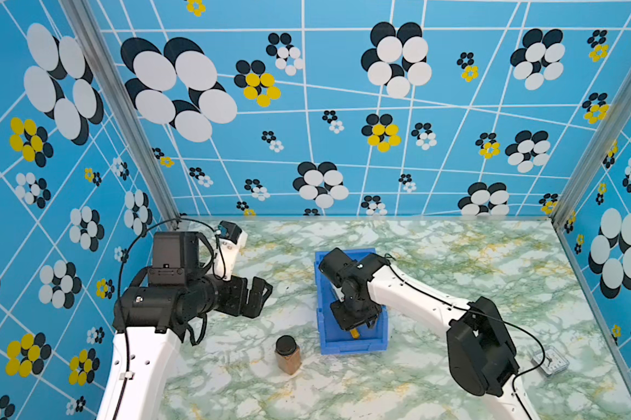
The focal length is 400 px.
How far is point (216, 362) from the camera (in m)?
0.94
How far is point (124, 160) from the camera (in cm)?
100.0
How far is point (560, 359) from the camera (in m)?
0.91
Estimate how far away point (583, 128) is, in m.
1.02
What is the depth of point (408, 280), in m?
0.68
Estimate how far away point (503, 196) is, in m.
1.21
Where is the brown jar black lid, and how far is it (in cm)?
(288, 352), 84.9 cm
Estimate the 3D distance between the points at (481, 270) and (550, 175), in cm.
33.8
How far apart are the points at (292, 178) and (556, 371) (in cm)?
83.3
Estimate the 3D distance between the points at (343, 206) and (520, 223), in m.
0.53
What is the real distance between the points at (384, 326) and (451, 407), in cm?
22.5
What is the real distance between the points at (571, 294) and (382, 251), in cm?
50.6
